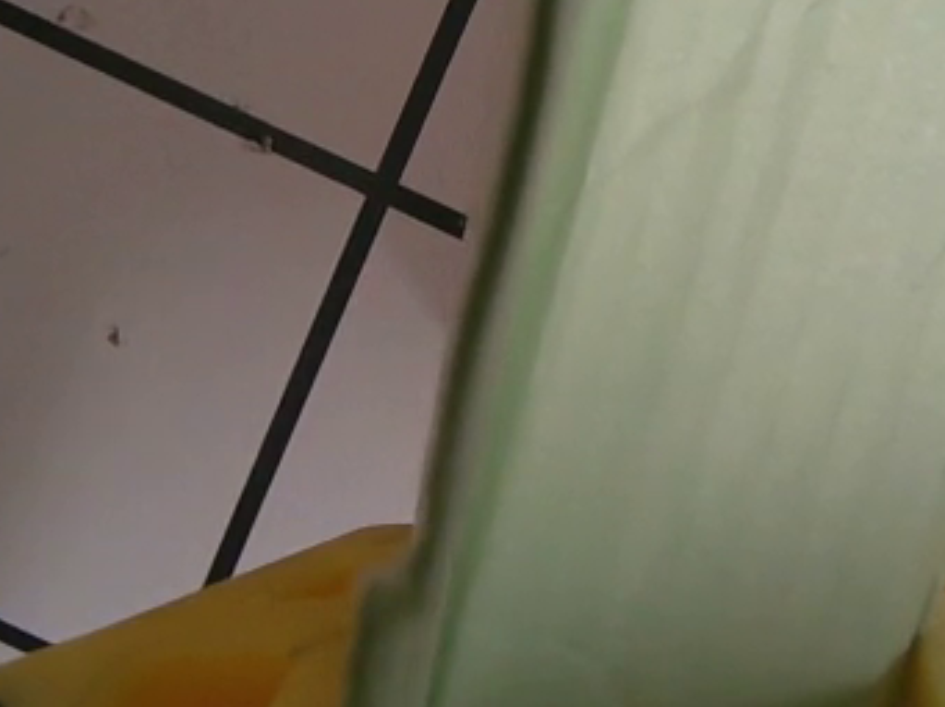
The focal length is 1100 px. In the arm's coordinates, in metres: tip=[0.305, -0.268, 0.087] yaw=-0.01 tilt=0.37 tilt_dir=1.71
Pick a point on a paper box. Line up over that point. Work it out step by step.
Paper box: at (846, 76)
Spot straight below the gripper: (634, 591)
Offset right in the image ≈ 0.013 m
Offset up in the image ≈ 0.044 m
Image right, in the arm's axes = (cos(yaw), sin(yaw)) = (cos(-0.01), sin(-0.01)) = (1.000, -0.010)
Image up, in the arm's axes = (-sin(yaw), cos(yaw)) = (0.010, 1.000)
Move = offset right × image right + offset up × image up = 0.013 × (1.000, -0.010) + 0.044 × (0.010, 1.000) = (0.013, 0.044) m
Goal = tip + move = (0.305, -0.268) + (0.013, 0.044) = (0.318, -0.224) m
Distance to move = √(0.013² + 0.044²) = 0.046 m
Already lined up (within 0.02 m)? 0.046 ≥ 0.02, so no
